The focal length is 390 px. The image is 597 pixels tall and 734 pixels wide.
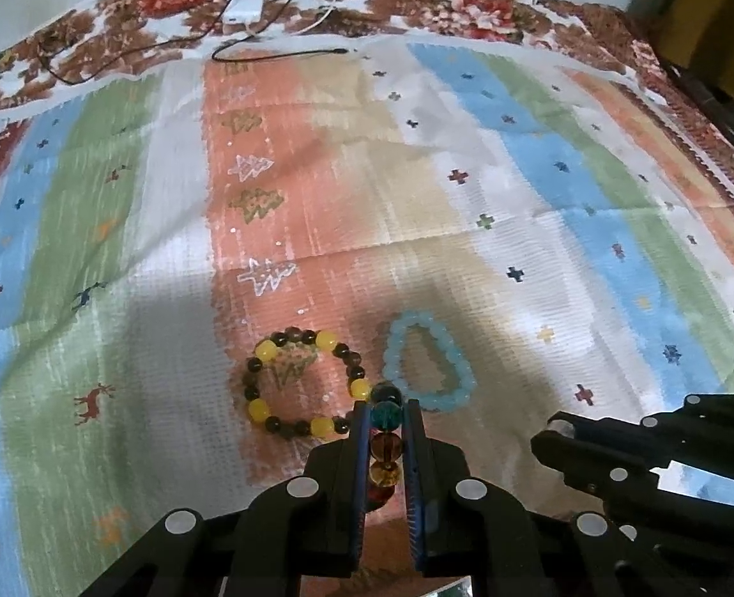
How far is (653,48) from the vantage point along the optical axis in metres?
0.739

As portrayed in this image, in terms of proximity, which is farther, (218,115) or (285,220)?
(218,115)

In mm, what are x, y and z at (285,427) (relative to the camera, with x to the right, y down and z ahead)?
(-49, 76, 222)

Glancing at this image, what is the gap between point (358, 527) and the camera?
0.068 metres

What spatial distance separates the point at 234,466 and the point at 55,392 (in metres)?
0.145

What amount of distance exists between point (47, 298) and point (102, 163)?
16.5 cm

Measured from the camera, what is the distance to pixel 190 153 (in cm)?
34.3

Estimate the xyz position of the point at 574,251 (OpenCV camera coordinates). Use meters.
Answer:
(0.191, -0.046, 0.326)

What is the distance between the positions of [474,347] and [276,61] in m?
0.454

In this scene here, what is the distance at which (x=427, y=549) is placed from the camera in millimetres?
61

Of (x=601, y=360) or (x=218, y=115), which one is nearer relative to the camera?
(x=601, y=360)

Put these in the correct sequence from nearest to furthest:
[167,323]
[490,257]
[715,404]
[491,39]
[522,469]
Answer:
[715,404] < [522,469] < [167,323] < [490,257] < [491,39]

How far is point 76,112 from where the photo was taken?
0.383m

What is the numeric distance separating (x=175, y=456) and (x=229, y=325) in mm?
94

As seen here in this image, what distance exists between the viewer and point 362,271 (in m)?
0.289

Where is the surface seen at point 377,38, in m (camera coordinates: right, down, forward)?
(0.012, -0.426, 0.542)

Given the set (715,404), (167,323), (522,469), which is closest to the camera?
(715,404)

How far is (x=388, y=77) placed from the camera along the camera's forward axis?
18.41 inches

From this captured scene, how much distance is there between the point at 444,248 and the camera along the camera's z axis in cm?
31.1

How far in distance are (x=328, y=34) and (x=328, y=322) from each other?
521mm

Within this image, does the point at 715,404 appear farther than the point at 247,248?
No

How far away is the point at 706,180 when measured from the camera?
51.6cm

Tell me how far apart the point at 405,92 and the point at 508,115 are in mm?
140
